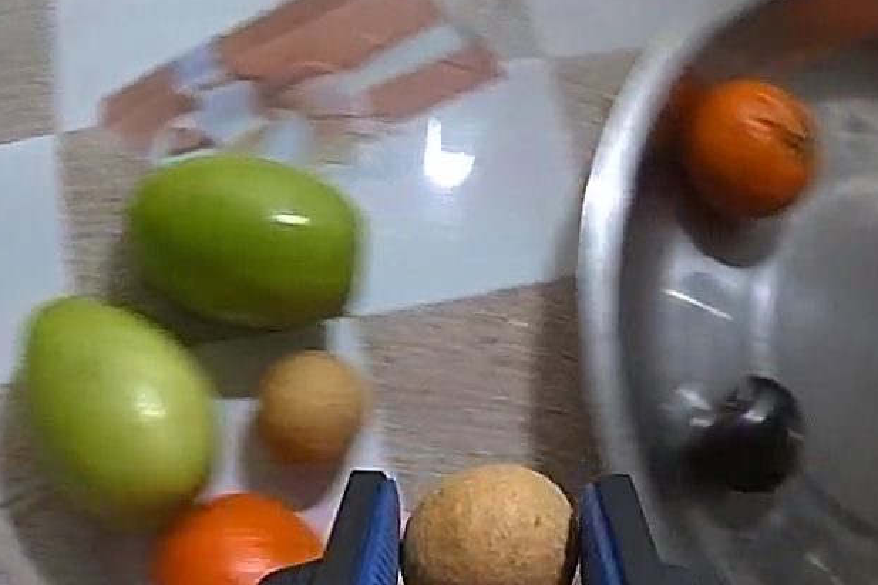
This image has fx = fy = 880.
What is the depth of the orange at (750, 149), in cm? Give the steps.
Physical size: about 3.6 cm
Edge pixels: (750, 80), (750, 218)
Size in pixels = 218 - 80 = 138 px
Distance = focal length * physical size / size in pixels = 880 * 3.6 / 138 = 23.0 cm
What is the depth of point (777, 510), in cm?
21.7
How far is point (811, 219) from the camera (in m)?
0.246
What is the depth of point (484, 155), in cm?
22.8
